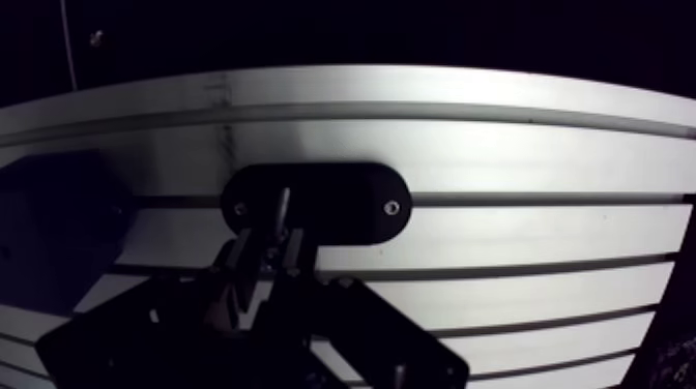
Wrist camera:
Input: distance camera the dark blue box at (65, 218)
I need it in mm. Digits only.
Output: 178
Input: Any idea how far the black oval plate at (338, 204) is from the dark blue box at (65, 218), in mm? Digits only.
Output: 152
